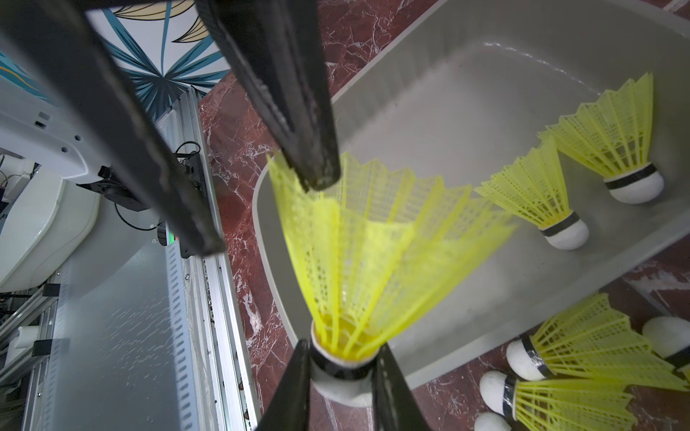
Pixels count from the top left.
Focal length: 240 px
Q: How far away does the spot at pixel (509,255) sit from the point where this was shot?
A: The depth is 21.2 centimeters.
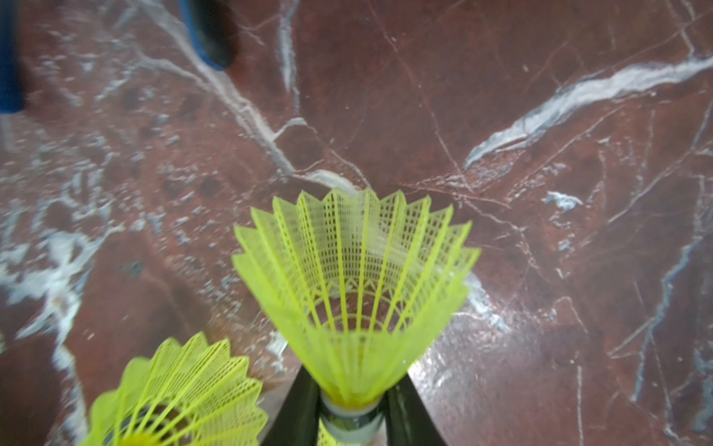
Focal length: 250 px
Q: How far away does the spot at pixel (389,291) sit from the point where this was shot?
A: The depth is 11.5 centimeters.
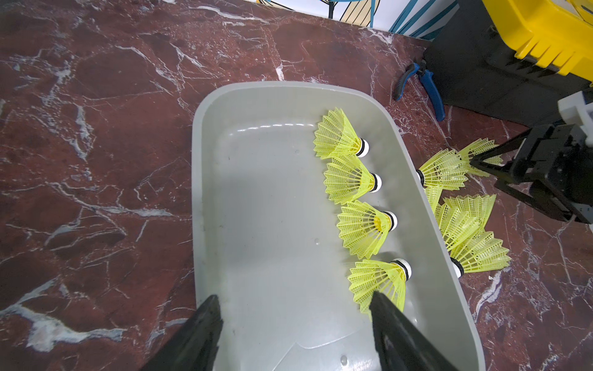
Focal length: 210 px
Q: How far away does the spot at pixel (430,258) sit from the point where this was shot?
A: The depth is 24.8 centimeters.
